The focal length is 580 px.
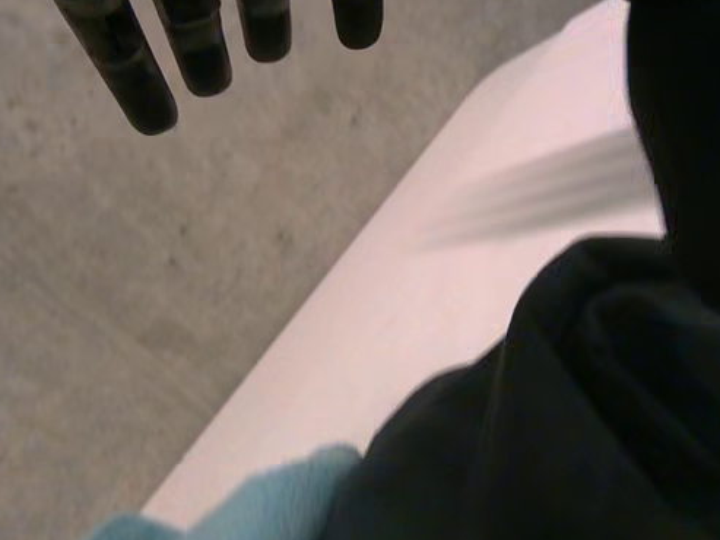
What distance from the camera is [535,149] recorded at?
52.0cm

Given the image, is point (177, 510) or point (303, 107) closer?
point (177, 510)

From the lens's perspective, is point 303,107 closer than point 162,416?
No

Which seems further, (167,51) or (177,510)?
(167,51)

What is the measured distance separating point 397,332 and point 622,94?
272 mm

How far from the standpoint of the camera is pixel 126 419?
620mm

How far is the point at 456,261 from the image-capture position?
47.2 cm

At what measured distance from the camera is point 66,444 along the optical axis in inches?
23.29

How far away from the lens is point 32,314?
0.59 meters

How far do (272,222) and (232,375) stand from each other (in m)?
0.19

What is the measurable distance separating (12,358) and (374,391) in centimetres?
39.1

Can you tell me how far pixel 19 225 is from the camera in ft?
1.94

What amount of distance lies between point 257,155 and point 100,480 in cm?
40.8

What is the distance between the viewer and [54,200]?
1.993 ft

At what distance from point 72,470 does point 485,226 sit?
0.48 meters

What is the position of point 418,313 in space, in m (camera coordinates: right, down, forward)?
(0.046, 0.034, 0.452)

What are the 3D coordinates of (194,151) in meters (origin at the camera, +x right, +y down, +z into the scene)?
(-0.196, -0.142, 0.683)

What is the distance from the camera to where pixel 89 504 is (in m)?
0.60

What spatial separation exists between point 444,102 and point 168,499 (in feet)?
2.15

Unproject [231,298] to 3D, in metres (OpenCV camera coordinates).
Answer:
(-0.152, 0.034, 0.688)

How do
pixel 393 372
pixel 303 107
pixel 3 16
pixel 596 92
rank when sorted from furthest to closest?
pixel 303 107
pixel 3 16
pixel 596 92
pixel 393 372

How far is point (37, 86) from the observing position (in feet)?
2.00

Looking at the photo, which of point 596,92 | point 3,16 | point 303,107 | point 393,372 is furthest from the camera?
point 303,107
